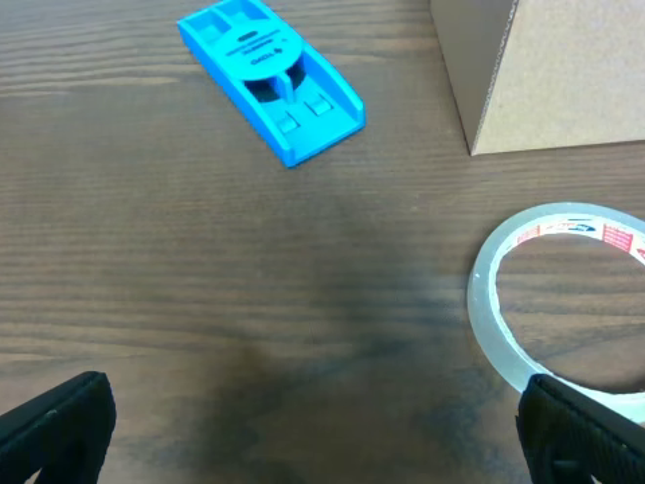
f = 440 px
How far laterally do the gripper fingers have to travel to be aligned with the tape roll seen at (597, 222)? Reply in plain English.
For the tape roll seen at (597, 222): 127mm right.
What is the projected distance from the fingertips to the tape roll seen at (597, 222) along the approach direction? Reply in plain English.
106mm in the pointing direction.
